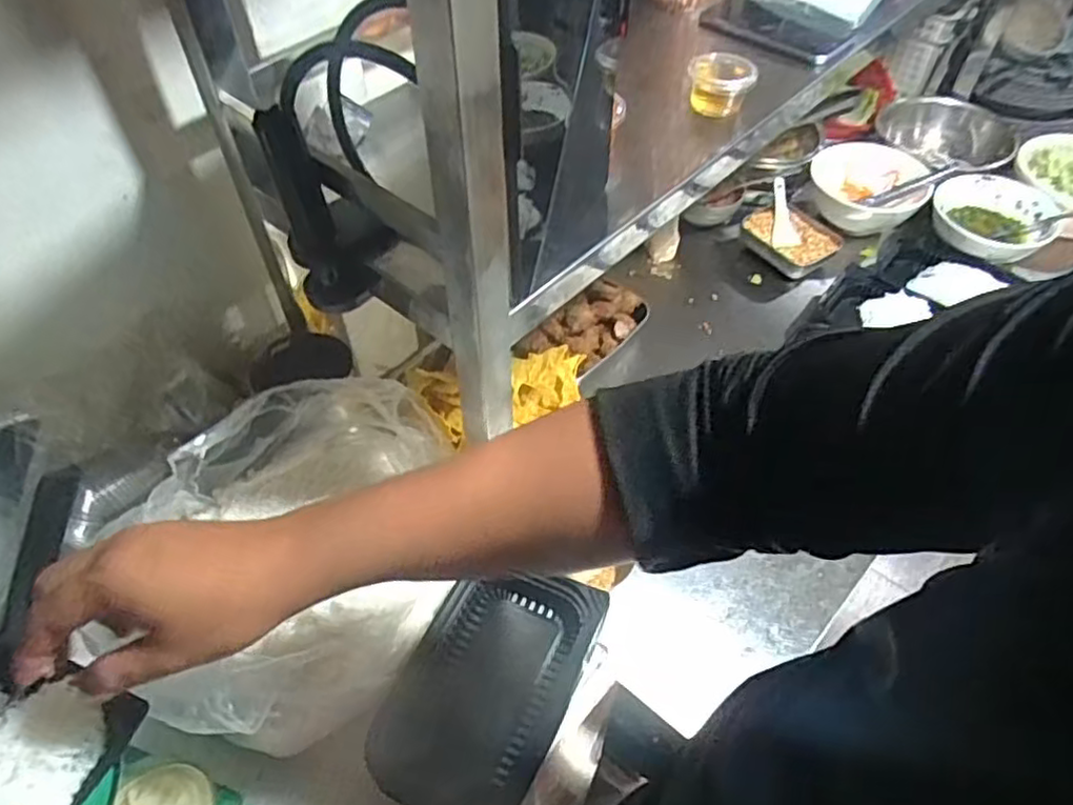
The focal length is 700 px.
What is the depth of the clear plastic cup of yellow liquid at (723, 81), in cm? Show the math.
Opposite edges: (688, 77), (758, 77)
Real span ~ 6.2 cm
Apparent span = 758 - 688 = 70 px
Depth = focal length * real span / apparent span = 700 * 6.2 / 70 = 62.0 cm
